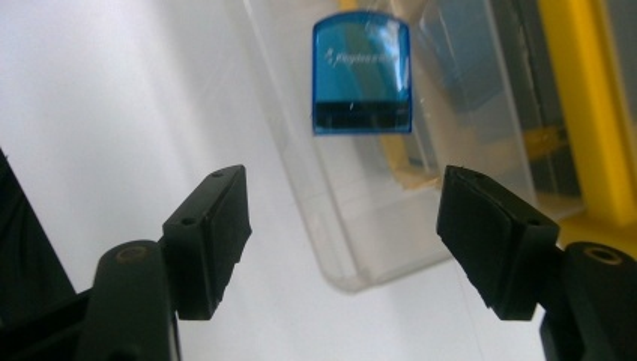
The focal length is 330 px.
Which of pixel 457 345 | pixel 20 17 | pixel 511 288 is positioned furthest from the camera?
pixel 457 345

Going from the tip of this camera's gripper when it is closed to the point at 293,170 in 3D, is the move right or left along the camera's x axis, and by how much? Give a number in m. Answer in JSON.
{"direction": "left", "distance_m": 0.031}

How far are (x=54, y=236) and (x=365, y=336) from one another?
30.9 cm

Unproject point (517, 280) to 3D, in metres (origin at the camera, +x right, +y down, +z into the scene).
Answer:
(0.046, 0.023, 0.074)

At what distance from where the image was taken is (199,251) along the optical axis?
71 mm

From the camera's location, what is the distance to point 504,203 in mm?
79

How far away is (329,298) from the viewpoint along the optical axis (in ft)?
1.071

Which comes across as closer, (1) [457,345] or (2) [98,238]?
(2) [98,238]

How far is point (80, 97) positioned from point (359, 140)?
0.245 meters

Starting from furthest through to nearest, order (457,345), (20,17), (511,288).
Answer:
1. (457,345)
2. (20,17)
3. (511,288)

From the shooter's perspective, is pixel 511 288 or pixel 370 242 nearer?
pixel 511 288

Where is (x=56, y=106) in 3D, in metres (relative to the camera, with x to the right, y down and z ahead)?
(-0.221, -0.063, 0.274)

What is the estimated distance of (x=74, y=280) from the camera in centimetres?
29.8

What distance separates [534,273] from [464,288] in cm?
30.1

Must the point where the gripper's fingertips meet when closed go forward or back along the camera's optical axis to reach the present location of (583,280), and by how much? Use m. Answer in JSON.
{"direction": "back", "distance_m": 0.053}

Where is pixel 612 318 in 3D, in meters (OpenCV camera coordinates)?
(0.047, 0.022, 0.051)

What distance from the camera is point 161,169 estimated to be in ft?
0.958

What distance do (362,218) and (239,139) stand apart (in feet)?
0.454

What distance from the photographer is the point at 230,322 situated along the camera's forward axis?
12.59 inches

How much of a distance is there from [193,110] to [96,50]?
3.55 inches

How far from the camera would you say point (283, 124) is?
0.977ft

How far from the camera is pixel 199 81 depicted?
0.934ft

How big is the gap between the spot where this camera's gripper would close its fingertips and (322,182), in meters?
0.197

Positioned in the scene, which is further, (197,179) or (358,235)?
(358,235)

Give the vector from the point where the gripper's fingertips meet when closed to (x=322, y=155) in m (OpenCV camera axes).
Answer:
(-0.005, -0.029, 0.193)

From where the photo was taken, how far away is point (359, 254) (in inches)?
12.72

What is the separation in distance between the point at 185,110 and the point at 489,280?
274 millimetres
